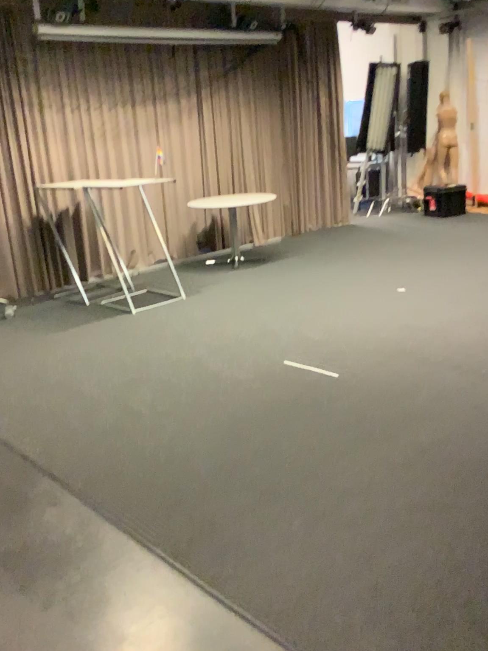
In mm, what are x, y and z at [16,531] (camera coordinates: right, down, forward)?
(-905, 819, 2695)

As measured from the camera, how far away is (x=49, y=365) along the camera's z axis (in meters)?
4.55

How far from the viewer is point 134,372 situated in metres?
4.37

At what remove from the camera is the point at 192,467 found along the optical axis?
309 centimetres

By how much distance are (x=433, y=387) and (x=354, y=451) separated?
0.88 meters

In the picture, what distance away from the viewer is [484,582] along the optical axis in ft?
7.40

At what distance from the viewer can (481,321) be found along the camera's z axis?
15.6 ft

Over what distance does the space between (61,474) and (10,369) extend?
5.31 ft

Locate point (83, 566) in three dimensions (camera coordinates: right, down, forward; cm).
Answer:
(-58, 87, 245)

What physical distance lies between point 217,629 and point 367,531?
0.72 m

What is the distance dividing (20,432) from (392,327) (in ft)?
8.81

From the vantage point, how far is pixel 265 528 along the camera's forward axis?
2.60 metres

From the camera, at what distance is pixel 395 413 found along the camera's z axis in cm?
352

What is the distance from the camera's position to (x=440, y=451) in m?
3.09

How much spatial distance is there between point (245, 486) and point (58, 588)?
0.89m

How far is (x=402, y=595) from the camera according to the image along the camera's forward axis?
221 centimetres

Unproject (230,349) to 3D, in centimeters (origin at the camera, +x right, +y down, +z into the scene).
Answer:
(-10, 17, 471)
